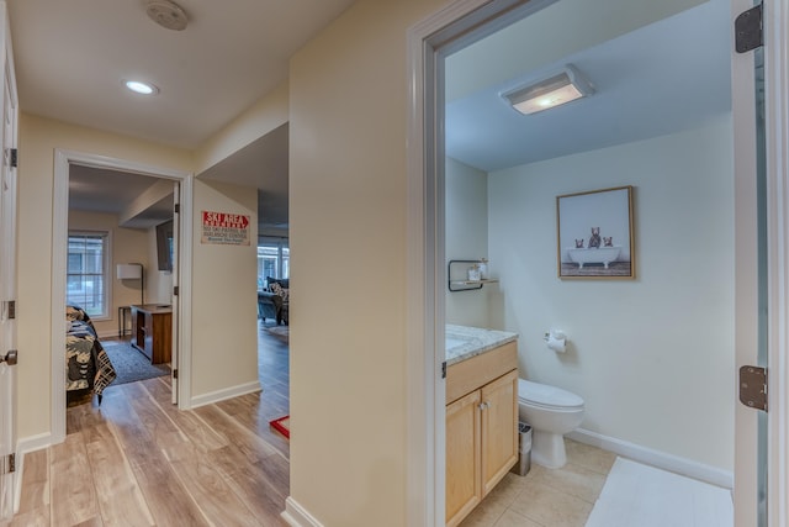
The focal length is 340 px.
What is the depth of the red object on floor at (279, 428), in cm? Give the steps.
Endpoints: (288, 414), (288, 440)
Physical size ≈ 20.3 cm
Apparent size = 440 - 414 = 26 px
Distance = focal length · physical size / apparent size = 340 · 20.3 / 26 = 265.5 cm
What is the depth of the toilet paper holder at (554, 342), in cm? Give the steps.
Endpoints: (556, 329), (556, 352)
Physical size ≈ 18.2 cm
Apparent size = 352 - 329 = 23 px
Distance = focal length · physical size / apparent size = 340 · 18.2 / 23 = 269.0 cm
